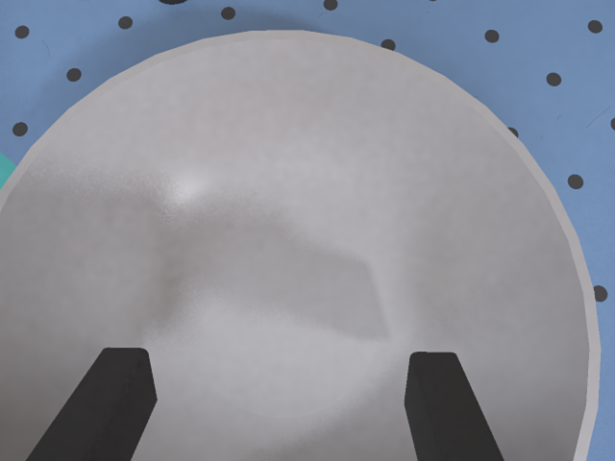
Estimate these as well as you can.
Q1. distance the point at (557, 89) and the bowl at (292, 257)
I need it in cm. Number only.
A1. 12.9

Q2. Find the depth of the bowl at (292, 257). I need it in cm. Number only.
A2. 15.8

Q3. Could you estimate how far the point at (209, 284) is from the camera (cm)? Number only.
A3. 15.6

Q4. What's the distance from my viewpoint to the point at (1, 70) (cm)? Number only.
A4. 17.6

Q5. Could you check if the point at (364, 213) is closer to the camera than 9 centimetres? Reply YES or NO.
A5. NO

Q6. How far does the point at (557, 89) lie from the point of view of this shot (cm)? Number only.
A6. 17.3

